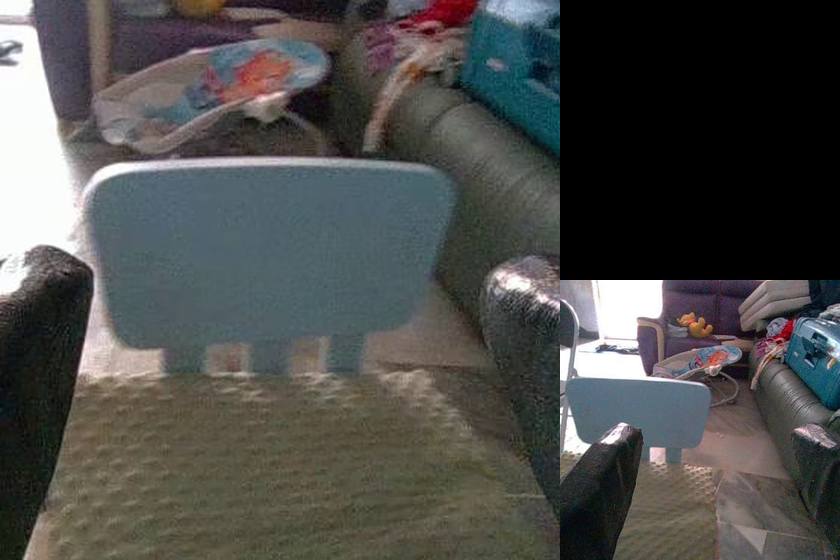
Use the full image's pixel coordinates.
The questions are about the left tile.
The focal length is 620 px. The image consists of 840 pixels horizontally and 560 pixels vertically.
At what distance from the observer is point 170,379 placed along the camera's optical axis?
608mm

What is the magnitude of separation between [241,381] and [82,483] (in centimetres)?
18.3

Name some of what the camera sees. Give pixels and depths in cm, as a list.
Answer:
- pillow (286, 494): 53.7 cm

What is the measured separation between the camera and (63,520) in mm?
485

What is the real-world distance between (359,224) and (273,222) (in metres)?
0.088

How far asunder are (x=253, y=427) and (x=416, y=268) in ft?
0.756

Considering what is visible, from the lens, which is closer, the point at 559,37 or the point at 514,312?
the point at 514,312

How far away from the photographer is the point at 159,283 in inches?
21.74

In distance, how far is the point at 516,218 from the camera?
1124 mm

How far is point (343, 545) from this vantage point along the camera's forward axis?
0.514m

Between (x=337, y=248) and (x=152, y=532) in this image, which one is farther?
(x=337, y=248)

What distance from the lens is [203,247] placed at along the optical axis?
21.70 inches

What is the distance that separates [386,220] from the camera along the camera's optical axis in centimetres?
60.2

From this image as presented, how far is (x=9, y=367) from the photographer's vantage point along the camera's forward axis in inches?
2.72

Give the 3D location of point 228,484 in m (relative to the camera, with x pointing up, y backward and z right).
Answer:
(-0.176, -0.534, -0.045)

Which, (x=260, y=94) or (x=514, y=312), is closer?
(x=514, y=312)

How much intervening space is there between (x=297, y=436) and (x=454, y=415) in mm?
179

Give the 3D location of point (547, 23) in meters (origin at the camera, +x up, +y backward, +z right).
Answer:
(0.478, -1.145, 0.498)
